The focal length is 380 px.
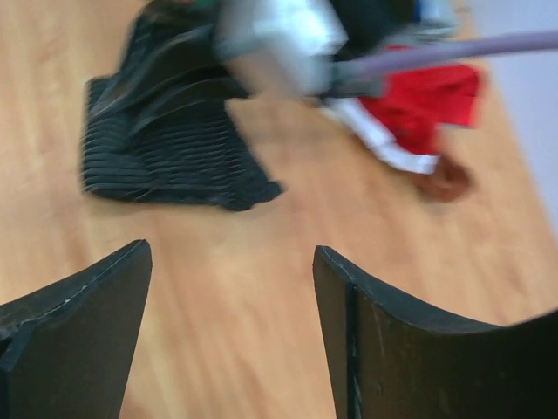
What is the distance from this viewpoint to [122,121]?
24.8 cm

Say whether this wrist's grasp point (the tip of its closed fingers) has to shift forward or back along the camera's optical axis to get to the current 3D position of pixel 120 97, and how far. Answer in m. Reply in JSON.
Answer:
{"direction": "forward", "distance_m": 0.089}

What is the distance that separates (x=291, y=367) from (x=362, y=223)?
0.160m

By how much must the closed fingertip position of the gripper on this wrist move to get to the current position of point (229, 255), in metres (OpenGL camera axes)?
(-0.022, -0.021, -0.162)

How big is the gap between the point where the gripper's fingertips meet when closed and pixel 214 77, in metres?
0.112

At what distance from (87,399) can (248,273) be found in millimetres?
227

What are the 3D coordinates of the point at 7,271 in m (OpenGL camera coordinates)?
(-0.177, -0.040, -0.227)

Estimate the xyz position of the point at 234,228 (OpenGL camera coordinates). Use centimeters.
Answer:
(-3.9, -1.6, -31.8)

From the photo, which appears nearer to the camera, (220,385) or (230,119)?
(220,385)

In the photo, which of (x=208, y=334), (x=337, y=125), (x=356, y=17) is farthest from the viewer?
(x=337, y=125)

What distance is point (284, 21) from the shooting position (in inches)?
5.78

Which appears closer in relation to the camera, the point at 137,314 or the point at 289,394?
the point at 137,314

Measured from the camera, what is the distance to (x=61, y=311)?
7.7cm

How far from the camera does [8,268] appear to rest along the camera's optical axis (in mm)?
228

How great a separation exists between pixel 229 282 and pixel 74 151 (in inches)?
6.18

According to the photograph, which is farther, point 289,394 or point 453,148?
point 453,148

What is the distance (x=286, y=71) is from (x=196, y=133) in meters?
0.161

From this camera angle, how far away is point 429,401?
0.061 meters

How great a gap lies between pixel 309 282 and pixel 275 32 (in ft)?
0.792

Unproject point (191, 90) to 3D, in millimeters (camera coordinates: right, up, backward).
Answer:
(-54, 73, -225)

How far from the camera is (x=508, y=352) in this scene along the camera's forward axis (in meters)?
0.045

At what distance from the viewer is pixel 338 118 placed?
1.339 ft

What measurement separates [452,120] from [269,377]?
331 millimetres

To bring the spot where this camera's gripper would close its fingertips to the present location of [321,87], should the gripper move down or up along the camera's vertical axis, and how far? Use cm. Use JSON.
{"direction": "up", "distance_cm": 7.0}

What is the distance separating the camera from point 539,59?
57.5cm

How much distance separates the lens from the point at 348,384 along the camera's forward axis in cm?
9.9

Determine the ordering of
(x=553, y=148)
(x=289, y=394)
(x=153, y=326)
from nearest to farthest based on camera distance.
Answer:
(x=153, y=326) → (x=289, y=394) → (x=553, y=148)
